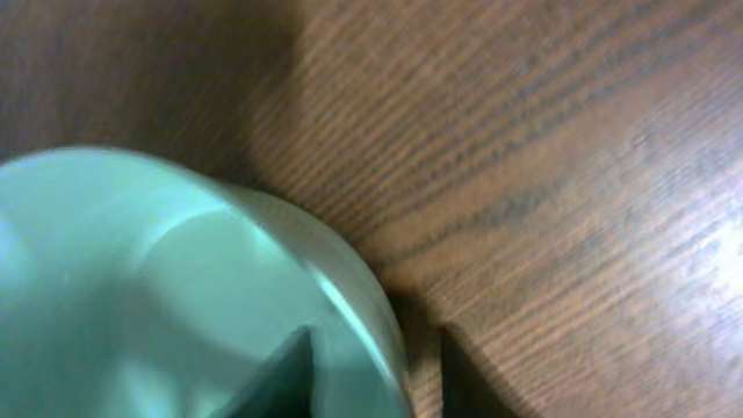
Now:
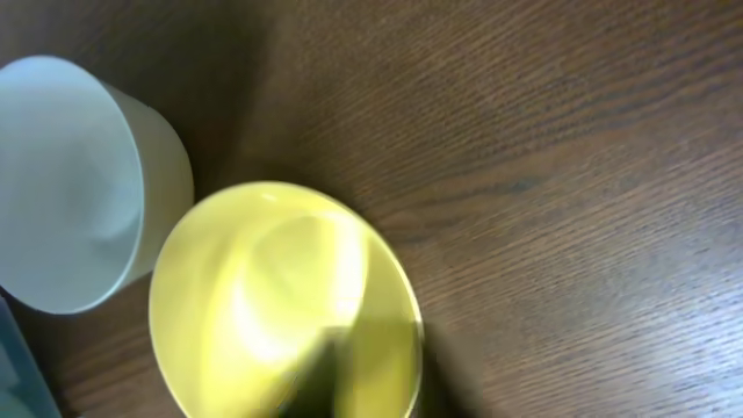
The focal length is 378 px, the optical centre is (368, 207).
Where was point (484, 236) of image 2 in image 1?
[476, 304]
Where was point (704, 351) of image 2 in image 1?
out of view
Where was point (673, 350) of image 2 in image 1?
out of view
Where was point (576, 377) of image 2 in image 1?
out of view
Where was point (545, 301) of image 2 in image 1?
[604, 392]
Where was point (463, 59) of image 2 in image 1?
[366, 13]
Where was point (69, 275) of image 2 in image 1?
out of view
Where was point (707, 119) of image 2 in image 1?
out of view
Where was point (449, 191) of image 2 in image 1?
[400, 241]
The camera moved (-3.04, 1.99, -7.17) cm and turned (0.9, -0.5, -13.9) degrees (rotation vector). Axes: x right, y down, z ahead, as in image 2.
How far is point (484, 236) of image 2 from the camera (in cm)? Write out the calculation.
In image 1: (476, 304)
Lens distortion: small
Without the rotation = (476, 304) rotated by (-0.9, 0.5, 13.9) degrees = (453, 334)
Parallax in y = 334 - 236 = 98 px
Pixels from centre = 334 - 207 = 127 px
Depth = (focal length * move down - pixels from centre * move ahead) / parallax = (378 * 1.99 - 127 * (-7.17)) / 98 = (752.22 - (-910.59)) / 98 = 1662.81 / 98 = 17.0 cm
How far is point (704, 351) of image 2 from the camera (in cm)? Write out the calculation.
In image 1: out of view, so can't triangulate
Depth by eye ~ 14.9 cm
